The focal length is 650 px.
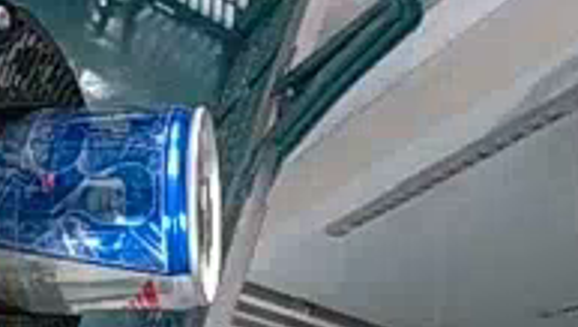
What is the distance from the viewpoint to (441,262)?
0.612 meters

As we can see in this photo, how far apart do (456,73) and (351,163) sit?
0.408ft

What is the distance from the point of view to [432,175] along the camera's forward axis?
18.99 inches

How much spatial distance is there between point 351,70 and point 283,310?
1.693 feet

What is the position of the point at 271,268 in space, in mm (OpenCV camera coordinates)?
(-19, 109, 671)

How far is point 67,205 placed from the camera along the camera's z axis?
0.152 meters

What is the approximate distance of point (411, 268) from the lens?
634mm

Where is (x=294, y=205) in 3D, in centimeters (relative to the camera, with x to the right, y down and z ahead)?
(0.5, 3.6, 55.2)

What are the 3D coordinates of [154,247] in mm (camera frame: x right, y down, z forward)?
(-31, 19, 149)

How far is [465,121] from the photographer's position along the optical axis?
42.3 centimetres

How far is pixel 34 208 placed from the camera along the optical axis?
0.152 metres

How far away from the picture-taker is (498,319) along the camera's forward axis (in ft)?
2.397

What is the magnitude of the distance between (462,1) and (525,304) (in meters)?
0.424

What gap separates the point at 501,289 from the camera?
65.5 centimetres

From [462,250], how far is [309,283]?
18.1 cm

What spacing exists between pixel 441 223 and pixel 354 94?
160 millimetres

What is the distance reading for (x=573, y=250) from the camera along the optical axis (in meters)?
0.561

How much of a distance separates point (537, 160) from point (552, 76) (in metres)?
0.089
